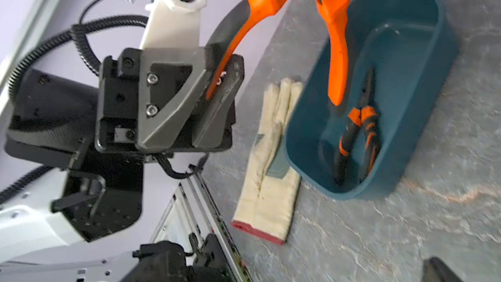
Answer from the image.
Which way should the dark teal storage box seen at [398, 32] slide to reach the nearer side edge of the photo, left or right?
Right
Were the photo reflected across its horizontal midline, where would the dark teal storage box seen at [398, 32] end up, left or right?
Right
